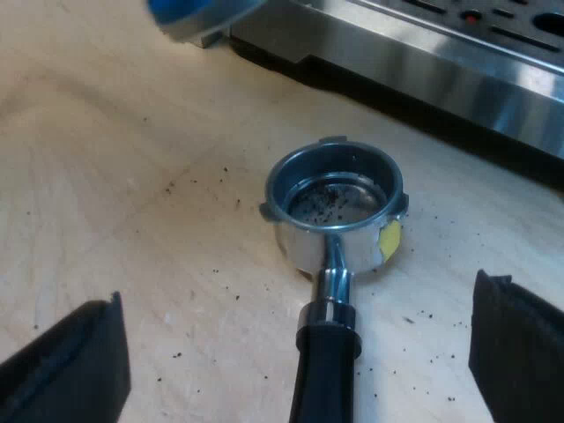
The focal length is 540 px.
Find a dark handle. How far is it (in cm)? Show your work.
Position in the image: (330, 347)
Edge pixels: (297, 372), (353, 376)
Apparent size = √((353 − 297)² + (376 − 372)²) = 56 px
Physical size ≈ 2.0 cm
Depth = focal length × physical size ÷ apparent size = 540 × 2.0 ÷ 56 = 19.3 cm
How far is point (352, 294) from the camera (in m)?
0.242
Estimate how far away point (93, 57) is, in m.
0.386
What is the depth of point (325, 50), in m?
0.311
